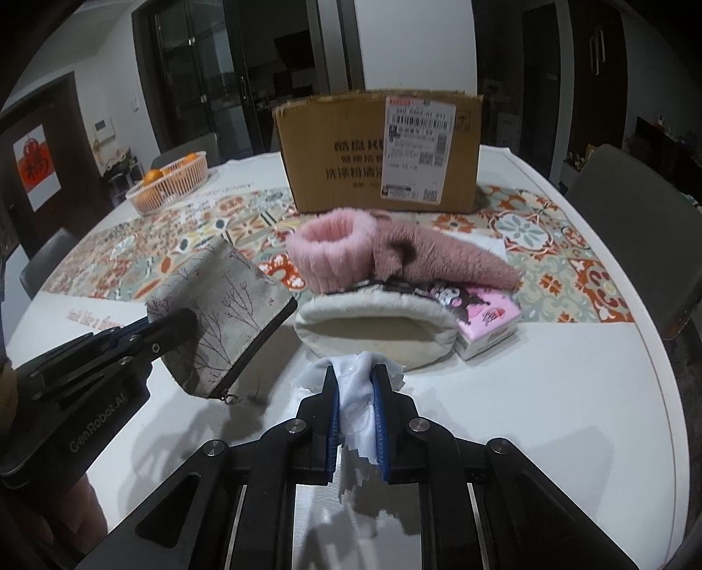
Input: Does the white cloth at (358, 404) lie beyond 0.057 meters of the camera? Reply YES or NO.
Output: YES
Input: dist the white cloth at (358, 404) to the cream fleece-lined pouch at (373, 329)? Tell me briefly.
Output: Around 0.071 meters.
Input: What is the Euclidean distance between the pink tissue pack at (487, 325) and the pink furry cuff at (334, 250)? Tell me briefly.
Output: That's roughly 0.120 meters.
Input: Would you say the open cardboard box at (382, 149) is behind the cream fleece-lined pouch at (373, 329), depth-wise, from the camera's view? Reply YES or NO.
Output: YES
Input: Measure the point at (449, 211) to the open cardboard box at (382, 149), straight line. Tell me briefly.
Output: Estimated: 0.112 meters.
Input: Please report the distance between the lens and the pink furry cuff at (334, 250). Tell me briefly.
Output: 0.196 meters, roughly.
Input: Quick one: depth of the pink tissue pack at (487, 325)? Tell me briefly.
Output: That's 0.162 meters.
